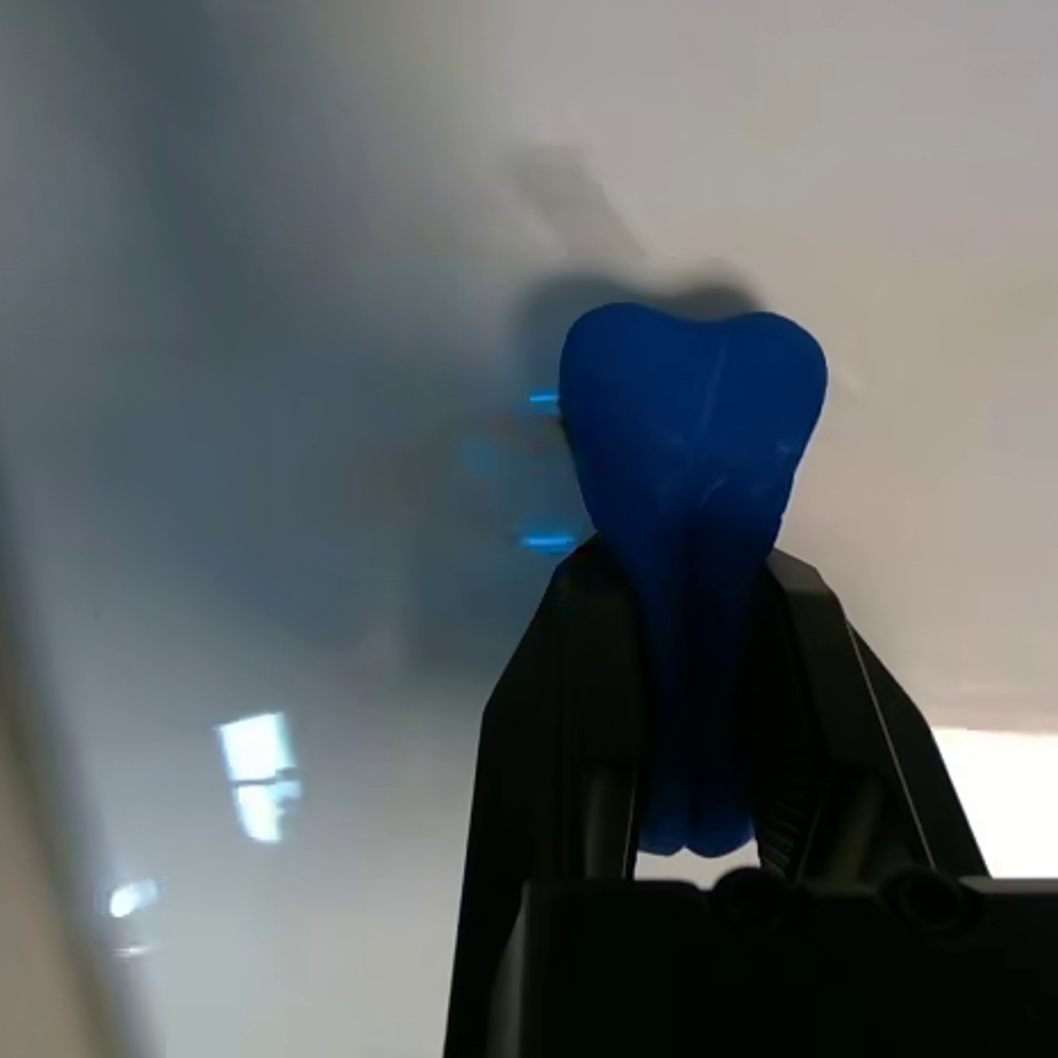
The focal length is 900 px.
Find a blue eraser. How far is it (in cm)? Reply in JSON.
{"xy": [688, 415], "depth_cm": 12.0}
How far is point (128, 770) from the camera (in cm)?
14.9
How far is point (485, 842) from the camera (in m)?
0.078
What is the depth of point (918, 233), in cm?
14.4
